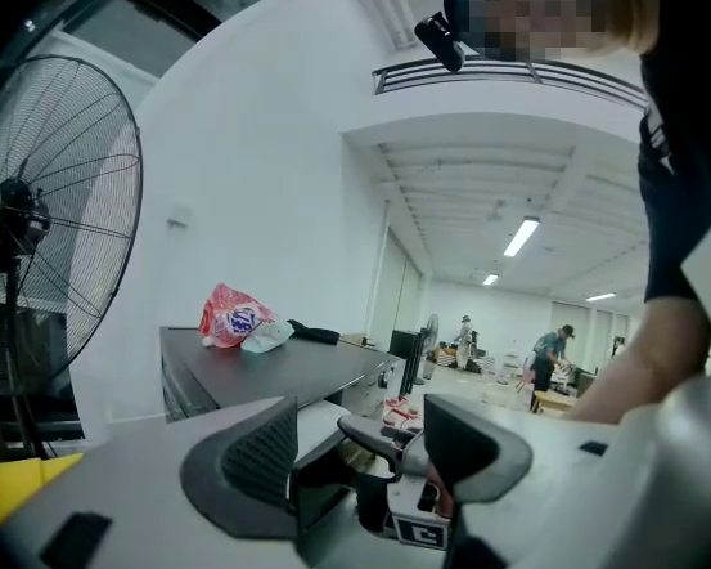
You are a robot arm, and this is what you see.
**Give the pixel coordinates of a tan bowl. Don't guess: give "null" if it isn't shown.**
null

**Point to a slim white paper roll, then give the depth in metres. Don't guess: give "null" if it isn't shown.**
null

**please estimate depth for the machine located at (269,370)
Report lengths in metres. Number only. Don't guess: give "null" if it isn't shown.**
0.4

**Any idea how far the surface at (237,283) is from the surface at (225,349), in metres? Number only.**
0.6

